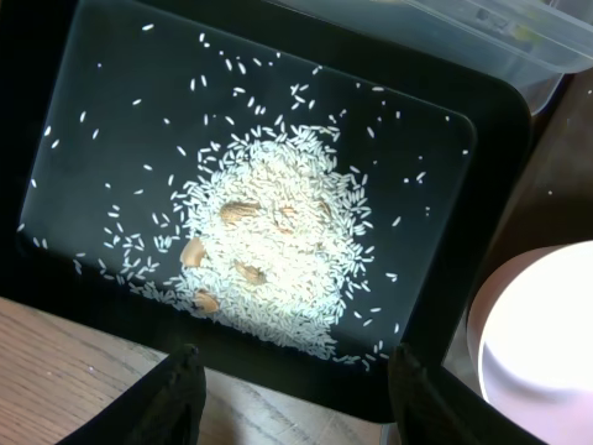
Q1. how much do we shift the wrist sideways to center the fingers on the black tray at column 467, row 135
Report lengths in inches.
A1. 4 inches right

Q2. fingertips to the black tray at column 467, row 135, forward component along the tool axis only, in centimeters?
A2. 16 centimeters

